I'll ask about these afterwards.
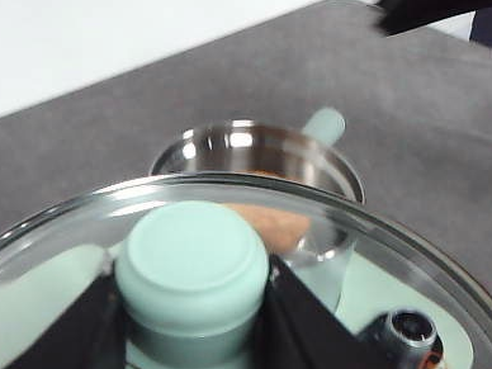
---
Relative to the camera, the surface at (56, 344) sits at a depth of 8.7 centimeters.
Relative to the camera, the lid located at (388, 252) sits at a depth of 16.6 centimeters.
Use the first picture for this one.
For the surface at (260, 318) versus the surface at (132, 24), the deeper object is the surface at (132, 24).
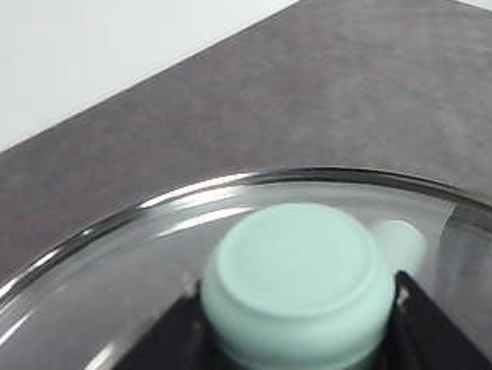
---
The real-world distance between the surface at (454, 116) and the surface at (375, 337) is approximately 58.0 centimeters.
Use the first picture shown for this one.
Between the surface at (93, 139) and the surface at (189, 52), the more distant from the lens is the surface at (189, 52).
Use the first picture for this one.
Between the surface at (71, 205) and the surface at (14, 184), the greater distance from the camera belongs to the surface at (14, 184).
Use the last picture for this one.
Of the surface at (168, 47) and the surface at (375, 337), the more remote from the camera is the surface at (168, 47).
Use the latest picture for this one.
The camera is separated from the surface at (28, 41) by 60.1 centimeters.
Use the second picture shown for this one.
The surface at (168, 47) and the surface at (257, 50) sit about 9.7 centimeters from each other.
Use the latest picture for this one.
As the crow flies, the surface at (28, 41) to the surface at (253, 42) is 25.5 centimeters.
